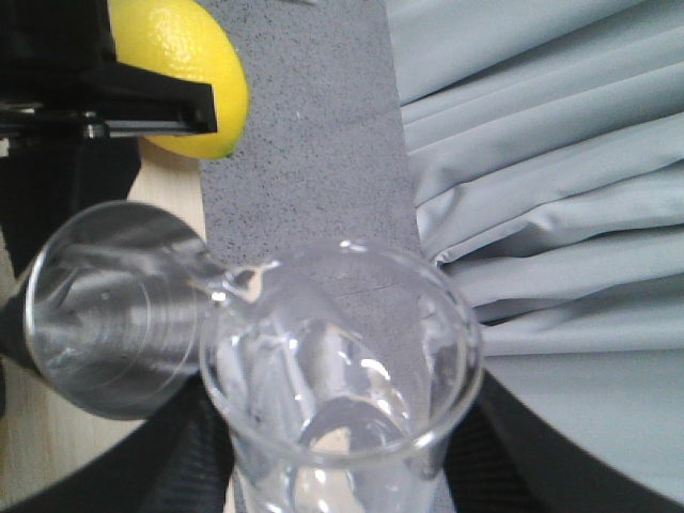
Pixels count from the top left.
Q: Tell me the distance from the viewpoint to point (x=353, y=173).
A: about 492 millimeters
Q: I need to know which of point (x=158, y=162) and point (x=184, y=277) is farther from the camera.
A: point (x=158, y=162)
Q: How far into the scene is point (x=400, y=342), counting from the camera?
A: about 129 millimeters
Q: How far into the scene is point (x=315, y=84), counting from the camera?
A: about 464 millimeters
